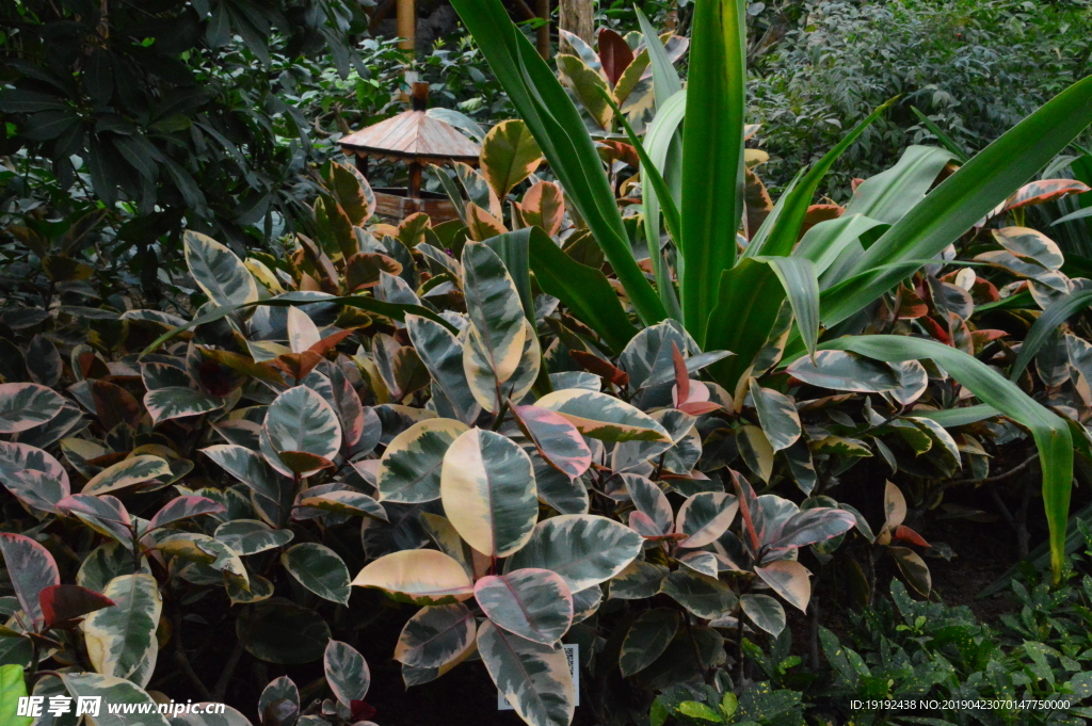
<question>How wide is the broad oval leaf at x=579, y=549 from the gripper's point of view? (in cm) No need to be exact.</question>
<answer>roughly 9cm</answer>
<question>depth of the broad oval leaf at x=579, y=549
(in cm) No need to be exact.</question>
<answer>roughly 139cm</answer>
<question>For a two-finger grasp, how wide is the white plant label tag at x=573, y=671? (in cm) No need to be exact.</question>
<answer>roughly 8cm</answer>
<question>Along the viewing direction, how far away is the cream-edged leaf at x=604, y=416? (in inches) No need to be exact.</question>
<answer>roughly 57in</answer>
